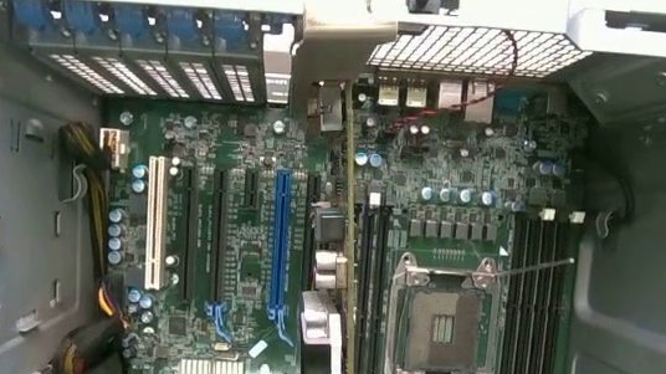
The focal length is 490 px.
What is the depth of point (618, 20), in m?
0.20
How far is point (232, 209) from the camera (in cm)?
33.1
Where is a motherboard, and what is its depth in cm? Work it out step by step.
Location: (229, 194)
Endpoints: (111, 271), (562, 261)
Span in the image = √((562 - 111)² + (271 - 261)²) = 451 px
Physical span ≈ 30.9 cm
Distance from the camera = focal length × physical span / span in the image = 490 × 30.9 / 451 = 33.6 cm
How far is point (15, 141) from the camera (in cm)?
22.4
